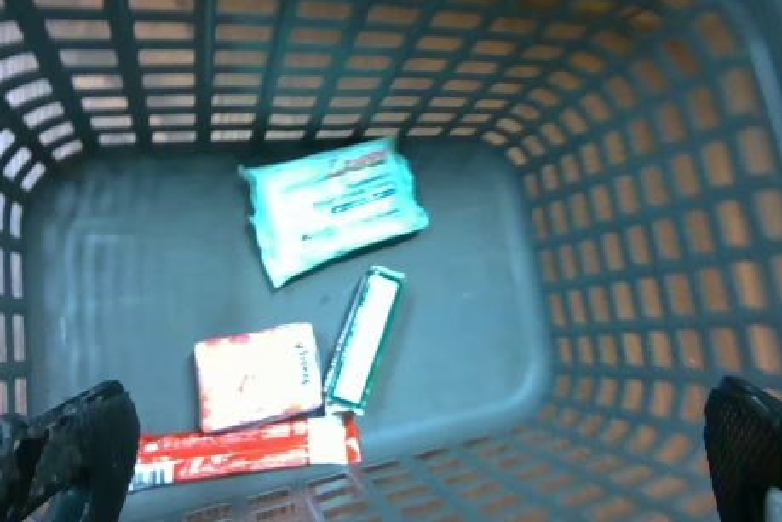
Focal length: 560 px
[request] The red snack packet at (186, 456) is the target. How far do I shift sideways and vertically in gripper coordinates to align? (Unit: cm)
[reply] left: 14.4 centimeters, then down: 20.7 centimeters
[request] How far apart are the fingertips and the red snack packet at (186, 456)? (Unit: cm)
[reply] 30.2 centimeters
